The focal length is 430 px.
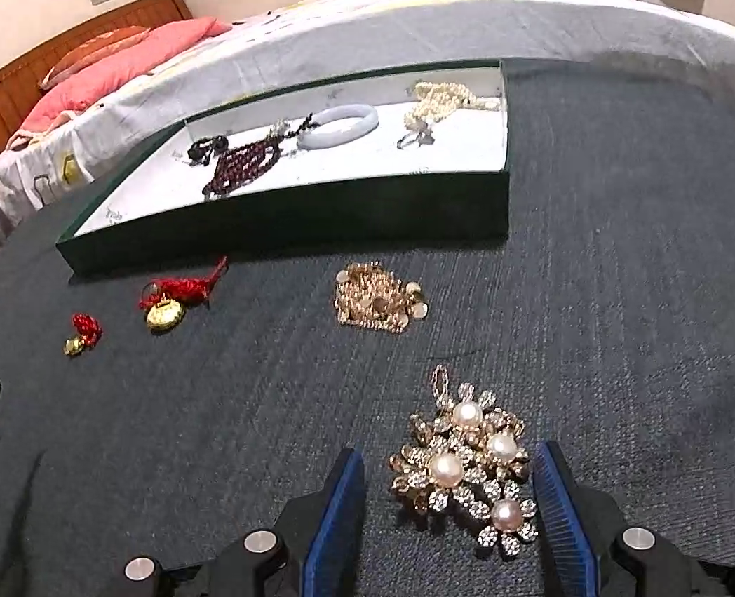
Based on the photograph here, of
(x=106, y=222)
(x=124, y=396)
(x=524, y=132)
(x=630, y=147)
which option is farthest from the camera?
(x=106, y=222)

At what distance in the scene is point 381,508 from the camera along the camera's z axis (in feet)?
0.387

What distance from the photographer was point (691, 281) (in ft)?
0.486

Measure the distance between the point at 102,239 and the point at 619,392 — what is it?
30.7cm

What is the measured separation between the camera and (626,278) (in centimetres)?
15.8

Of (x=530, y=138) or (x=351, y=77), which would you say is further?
(x=351, y=77)

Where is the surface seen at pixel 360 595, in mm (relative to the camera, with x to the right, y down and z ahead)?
(-6, 82, 100)

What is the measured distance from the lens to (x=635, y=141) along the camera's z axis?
25.3 cm

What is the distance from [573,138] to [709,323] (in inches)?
7.16

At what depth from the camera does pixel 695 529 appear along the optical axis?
8.3 cm

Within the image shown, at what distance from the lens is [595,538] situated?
0.061 meters

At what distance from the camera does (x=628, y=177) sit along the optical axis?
216 millimetres

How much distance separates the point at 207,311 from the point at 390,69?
0.851 feet

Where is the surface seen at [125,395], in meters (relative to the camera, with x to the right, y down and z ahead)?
(-0.121, 0.042, 0.183)

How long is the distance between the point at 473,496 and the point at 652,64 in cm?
57.0

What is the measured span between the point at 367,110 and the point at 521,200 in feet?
0.602

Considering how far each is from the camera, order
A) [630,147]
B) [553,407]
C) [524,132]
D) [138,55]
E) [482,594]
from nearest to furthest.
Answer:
[482,594]
[553,407]
[630,147]
[524,132]
[138,55]

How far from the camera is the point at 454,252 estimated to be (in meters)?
0.193

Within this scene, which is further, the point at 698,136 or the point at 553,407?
the point at 698,136

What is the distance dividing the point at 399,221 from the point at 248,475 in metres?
0.128

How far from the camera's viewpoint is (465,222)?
192 mm

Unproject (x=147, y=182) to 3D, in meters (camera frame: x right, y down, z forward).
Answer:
(-0.217, -0.117, 0.371)

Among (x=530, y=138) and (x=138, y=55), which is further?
(x=138, y=55)
